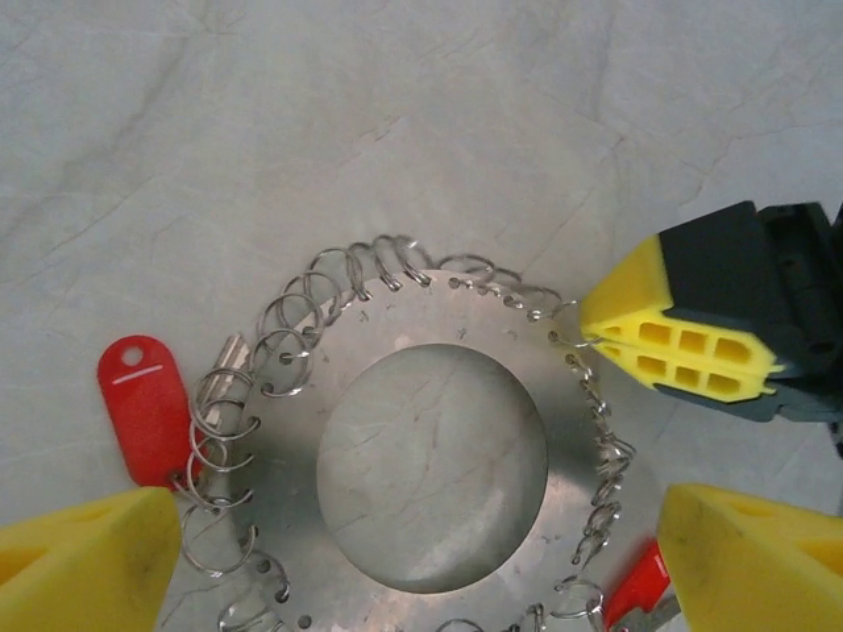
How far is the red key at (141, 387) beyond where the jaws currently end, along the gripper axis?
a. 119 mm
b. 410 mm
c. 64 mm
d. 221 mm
c
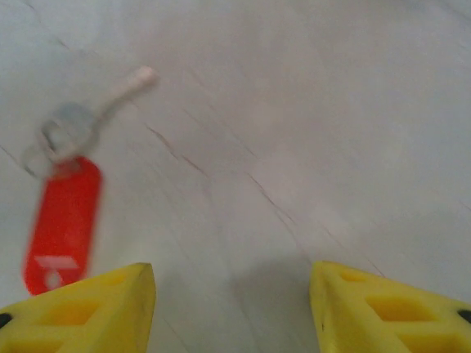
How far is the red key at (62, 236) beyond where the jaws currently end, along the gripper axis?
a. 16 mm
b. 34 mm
a
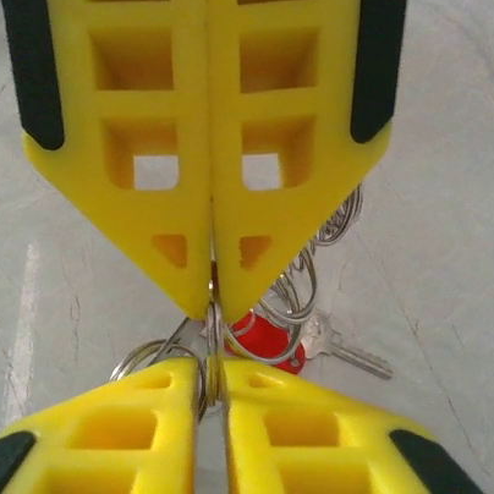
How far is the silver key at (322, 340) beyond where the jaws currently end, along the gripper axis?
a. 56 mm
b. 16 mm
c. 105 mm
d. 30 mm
c
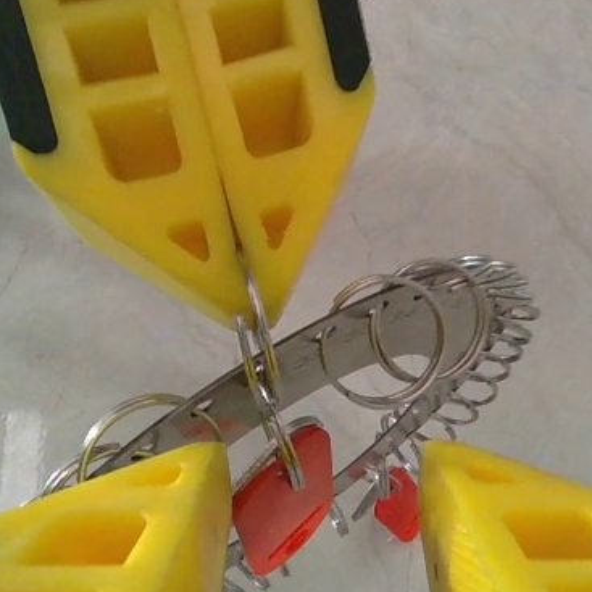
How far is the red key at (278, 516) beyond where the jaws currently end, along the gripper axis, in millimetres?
7 mm.
